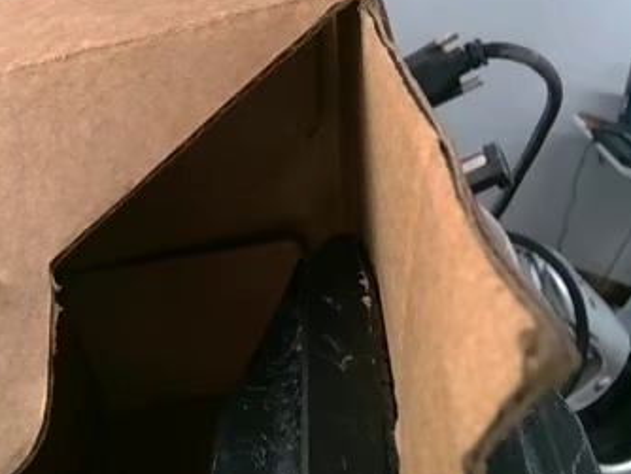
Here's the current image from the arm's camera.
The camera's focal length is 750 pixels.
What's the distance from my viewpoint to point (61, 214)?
6.9 cm
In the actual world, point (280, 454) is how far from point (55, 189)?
3.2 cm
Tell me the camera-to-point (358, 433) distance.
6.3 cm
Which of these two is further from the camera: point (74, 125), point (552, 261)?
point (552, 261)
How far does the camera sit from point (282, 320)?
7.3 cm
